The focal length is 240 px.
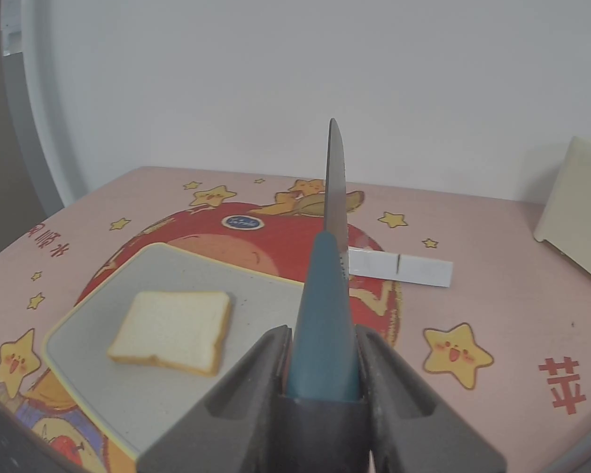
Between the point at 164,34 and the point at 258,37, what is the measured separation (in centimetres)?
23.6

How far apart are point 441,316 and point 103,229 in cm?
49.3

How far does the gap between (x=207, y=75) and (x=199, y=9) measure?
0.138 meters

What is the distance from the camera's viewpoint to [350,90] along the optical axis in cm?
34.8

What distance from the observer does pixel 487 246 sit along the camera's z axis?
26.5 cm

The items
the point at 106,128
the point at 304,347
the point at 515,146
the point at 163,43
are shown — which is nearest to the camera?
the point at 304,347

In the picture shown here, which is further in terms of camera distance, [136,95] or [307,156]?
[136,95]

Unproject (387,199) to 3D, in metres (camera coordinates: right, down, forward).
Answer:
(0.152, -0.059, 0.383)

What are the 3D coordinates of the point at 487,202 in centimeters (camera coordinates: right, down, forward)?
(33.6, -5.1, 34.9)

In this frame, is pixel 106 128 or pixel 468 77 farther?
pixel 106 128

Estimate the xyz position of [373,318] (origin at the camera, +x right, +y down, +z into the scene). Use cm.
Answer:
(6.9, 7.5, 21.1)

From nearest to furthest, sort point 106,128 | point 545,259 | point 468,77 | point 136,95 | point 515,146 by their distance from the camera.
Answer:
point 545,259, point 468,77, point 515,146, point 136,95, point 106,128

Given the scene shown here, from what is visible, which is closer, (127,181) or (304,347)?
(304,347)

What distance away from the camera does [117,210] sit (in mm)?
412

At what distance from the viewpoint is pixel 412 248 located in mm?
281

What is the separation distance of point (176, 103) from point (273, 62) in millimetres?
253

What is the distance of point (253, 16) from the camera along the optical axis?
32.0 cm

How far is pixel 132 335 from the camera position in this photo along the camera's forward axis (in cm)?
19.2

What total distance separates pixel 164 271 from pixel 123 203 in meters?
0.265

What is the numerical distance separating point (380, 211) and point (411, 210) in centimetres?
5.0

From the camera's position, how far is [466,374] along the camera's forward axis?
153 mm

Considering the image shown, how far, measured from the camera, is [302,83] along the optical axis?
0.367 metres

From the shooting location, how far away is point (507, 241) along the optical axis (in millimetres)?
266
